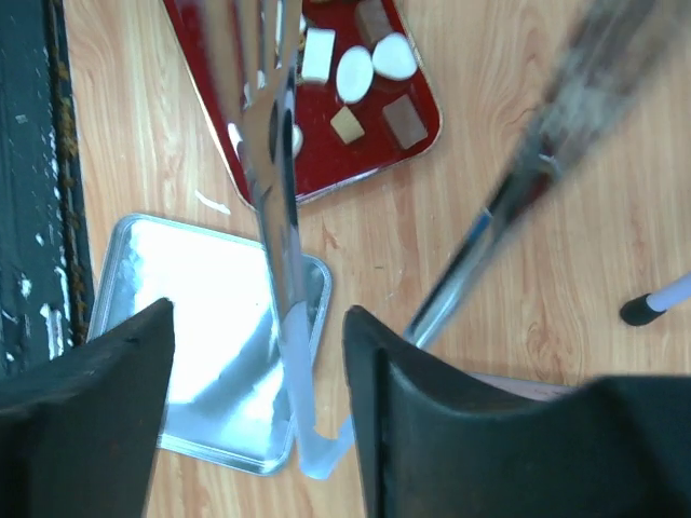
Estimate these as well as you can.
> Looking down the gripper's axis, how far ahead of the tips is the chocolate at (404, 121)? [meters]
Roughly 0.221 meters
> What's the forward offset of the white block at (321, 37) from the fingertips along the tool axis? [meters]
Roughly 0.273 meters
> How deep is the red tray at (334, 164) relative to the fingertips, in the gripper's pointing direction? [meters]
Roughly 0.212 meters
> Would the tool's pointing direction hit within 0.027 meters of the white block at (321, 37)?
No
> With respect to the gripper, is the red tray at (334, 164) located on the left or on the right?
Right
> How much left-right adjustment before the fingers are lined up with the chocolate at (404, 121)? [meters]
0.101 meters to the right
